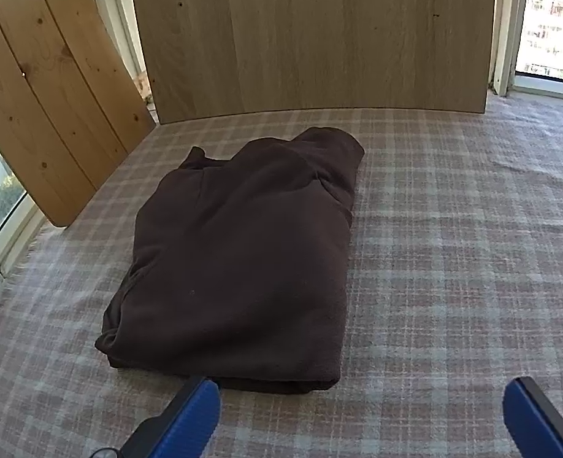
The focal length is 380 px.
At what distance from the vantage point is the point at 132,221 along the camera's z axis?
0.469 metres

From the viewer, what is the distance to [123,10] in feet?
1.996

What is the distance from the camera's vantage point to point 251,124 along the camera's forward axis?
581mm

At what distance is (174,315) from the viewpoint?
10.85 inches

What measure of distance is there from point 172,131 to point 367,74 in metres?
0.340

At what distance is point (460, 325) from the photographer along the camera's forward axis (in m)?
0.275

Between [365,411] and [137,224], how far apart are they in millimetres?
268

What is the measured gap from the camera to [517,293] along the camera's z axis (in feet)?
0.921

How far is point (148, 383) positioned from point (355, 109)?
473 millimetres

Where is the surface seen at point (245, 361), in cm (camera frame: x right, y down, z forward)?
(-2.8, 9.5, 26.2)

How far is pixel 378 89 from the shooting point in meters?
0.537

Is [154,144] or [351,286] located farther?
[154,144]

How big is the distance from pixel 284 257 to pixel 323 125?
12.12 inches

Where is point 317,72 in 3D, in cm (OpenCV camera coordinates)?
(4.7, -24.2, 54.6)

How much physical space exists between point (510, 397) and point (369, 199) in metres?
0.328

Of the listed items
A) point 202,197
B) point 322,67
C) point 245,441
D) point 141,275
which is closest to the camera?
point 245,441

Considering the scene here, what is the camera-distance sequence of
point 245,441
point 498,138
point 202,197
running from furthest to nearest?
point 498,138, point 202,197, point 245,441

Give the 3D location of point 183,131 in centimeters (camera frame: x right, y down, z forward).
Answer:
(-17.3, -16.7, 61.9)

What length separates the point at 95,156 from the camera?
21.60 inches

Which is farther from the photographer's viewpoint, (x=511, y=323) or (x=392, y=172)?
(x=392, y=172)

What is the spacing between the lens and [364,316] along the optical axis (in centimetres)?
30.2

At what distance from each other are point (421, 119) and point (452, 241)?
0.248 metres

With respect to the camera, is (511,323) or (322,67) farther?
(322,67)
